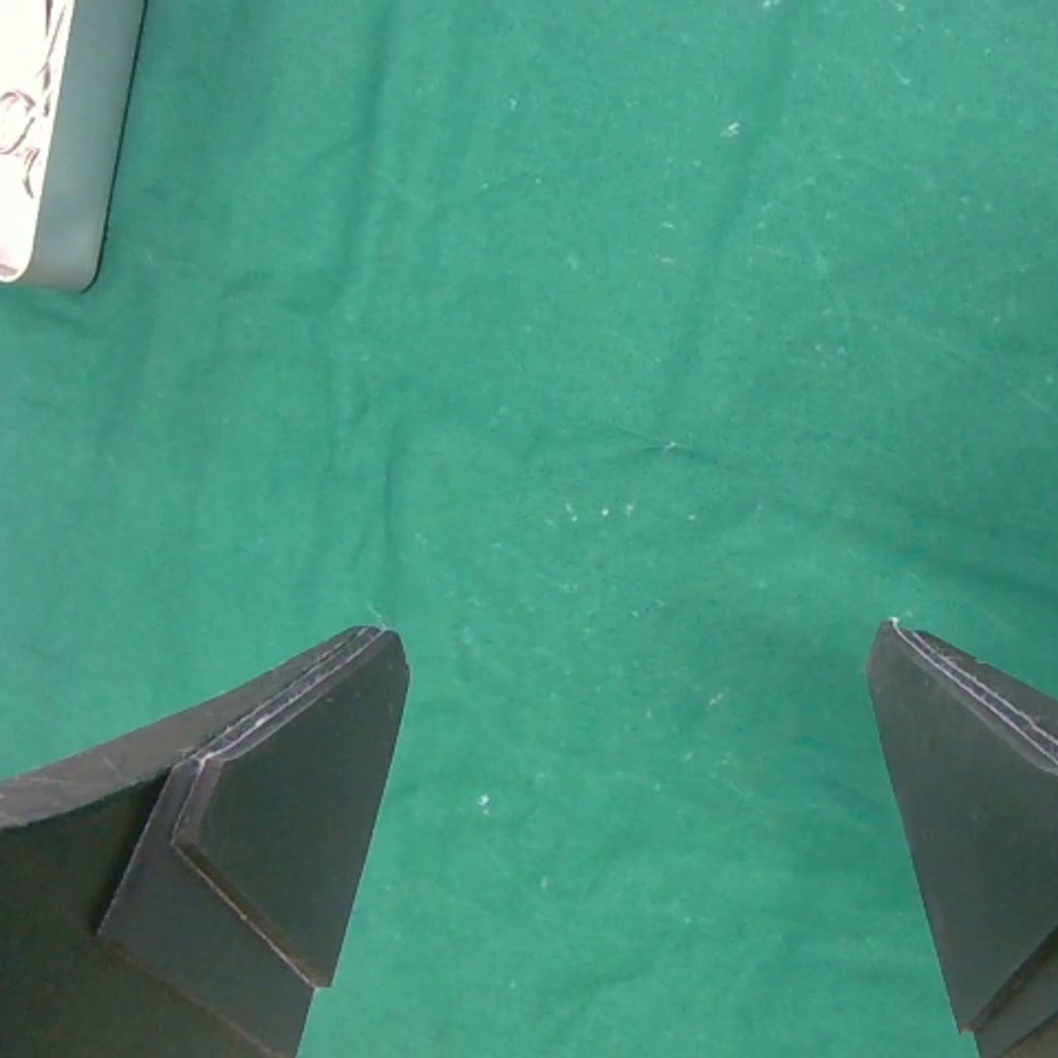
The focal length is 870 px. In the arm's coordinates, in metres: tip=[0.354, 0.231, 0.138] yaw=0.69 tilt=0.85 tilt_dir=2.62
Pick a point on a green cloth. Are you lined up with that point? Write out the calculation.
Green cloth: pixel (620, 351)
Going straight down, the gripper lands at: (781, 553)
Error right in the image ≈ -0.055 m
Error up in the image ≈ 0.064 m
Image right, in the arm's axes = (cos(yaw), sin(yaw)) = (cos(0.69), sin(0.69)) = (0.771, 0.637)
Image up, in the arm's axes = (-sin(yaw), cos(yaw)) = (-0.637, 0.771)
Move = error right * image right + error up * image up = -0.055 * (0.771, 0.637) + 0.064 * (-0.637, 0.771) = (-0.083, 0.014) m
New position = tip + move = (0.354, 0.231) + (-0.083, 0.014) = (0.271, 0.245) m
Length of the move = sqrt((-0.083)^2 + 0.014^2) = 0.084 m
Lined up (within 0.02 m)? 0.084 >= 0.02, so no
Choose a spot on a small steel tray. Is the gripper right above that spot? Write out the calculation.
Small steel tray: pixel (31, 71)
Going straight down, the gripper lands at: (781, 553)
Error right in the image ≈ -0.324 m
Error up in the image ≈ 0.190 m
Image right, in the arm's axes = (cos(yaw), sin(yaw)) = (cos(0.69), sin(0.69)) = (0.771, 0.637)
Image up, in the arm's axes = (-sin(yaw), cos(yaw)) = (-0.637, 0.771)
Move = error right * image right + error up * image up = -0.324 * (0.771, 0.637) + 0.190 * (-0.637, 0.771) = (-0.371, -0.060) m
New position = tip + move = (0.354, 0.231) + (-0.371, -0.060) = (-0.017, 0.171) m
Length of the move = sqrt((-0.371)^2 + (-0.060)^2) = 0.376 m
Lined up (within 0.02 m)? 0.376 >= 0.02, so no
